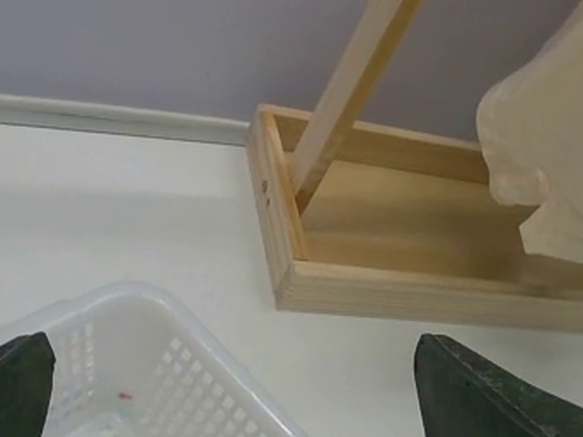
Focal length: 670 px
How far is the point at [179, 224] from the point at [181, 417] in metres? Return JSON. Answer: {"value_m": 0.229}
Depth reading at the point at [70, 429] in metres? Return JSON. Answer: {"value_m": 0.439}
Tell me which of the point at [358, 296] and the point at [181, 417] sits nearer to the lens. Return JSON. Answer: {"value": "point at [181, 417]"}
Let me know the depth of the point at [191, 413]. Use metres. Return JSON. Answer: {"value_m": 0.424}
